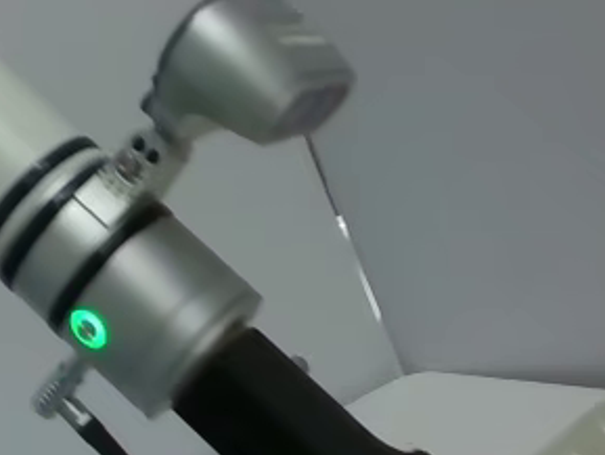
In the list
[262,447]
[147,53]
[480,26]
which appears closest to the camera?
[262,447]

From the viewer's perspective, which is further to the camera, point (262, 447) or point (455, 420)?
point (455, 420)

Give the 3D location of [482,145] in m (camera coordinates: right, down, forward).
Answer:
(0.117, -0.053, 0.849)

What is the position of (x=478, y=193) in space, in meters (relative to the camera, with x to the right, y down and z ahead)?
(0.117, -0.022, 0.872)

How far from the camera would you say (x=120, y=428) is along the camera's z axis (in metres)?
0.927

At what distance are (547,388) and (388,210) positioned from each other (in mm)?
180

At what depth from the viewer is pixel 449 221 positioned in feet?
2.984

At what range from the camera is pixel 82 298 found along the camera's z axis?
1.377 feet

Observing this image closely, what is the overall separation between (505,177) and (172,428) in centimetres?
31.0

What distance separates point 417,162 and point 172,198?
0.185 metres

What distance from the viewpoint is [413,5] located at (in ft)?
2.779

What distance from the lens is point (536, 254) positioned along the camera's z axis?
0.851 metres

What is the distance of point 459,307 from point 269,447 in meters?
0.544

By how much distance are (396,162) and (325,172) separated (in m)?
0.094

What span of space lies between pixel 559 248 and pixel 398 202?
5.96 inches

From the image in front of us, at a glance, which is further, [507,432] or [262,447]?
[507,432]

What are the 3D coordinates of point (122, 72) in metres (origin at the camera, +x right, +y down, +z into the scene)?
(-0.133, -0.115, 0.933)

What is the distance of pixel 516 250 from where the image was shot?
864 millimetres

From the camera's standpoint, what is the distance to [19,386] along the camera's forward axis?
35.14 inches

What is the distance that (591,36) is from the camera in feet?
2.430

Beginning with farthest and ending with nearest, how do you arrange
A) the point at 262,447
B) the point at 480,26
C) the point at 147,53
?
the point at 147,53 → the point at 480,26 → the point at 262,447

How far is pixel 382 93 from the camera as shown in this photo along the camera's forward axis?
908mm
